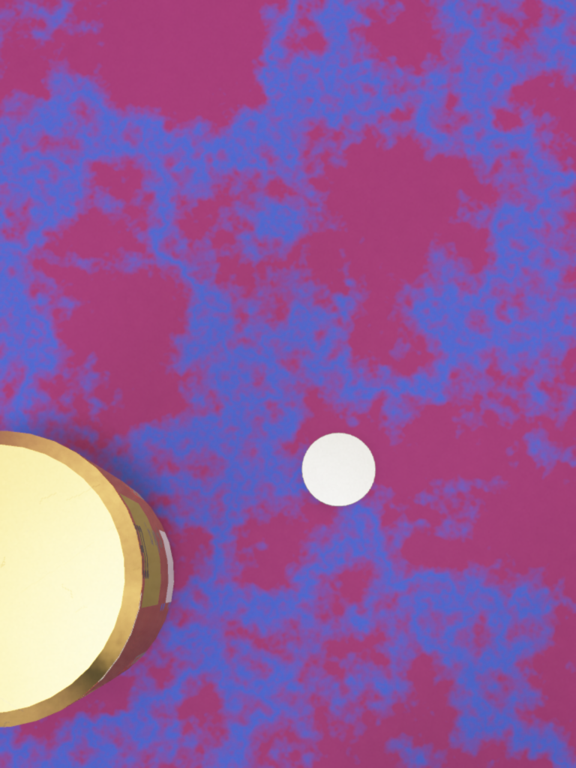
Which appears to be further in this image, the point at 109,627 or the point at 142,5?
the point at 142,5

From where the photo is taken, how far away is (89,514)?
1.092 ft

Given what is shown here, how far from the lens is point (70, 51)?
466 mm

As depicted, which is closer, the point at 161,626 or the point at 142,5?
the point at 161,626

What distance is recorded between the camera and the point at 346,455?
0.444 m

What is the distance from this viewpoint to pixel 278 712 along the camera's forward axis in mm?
433

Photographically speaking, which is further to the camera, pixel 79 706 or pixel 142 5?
pixel 142 5

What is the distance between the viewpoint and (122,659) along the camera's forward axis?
0.352m

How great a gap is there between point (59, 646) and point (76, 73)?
0.221 m

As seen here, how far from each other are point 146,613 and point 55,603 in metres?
0.036

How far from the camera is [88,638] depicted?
32.8cm

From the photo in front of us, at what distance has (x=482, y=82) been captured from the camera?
46.5 centimetres

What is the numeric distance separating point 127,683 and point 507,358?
166mm

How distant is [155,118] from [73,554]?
18.8 cm

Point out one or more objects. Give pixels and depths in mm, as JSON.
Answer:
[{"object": "coin", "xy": [338, 469], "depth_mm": 443}]

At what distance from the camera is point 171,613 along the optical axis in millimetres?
438

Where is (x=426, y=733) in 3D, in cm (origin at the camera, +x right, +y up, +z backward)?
(4.5, -11.4, -43.3)

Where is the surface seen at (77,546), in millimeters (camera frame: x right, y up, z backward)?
(-52, -40, -332)
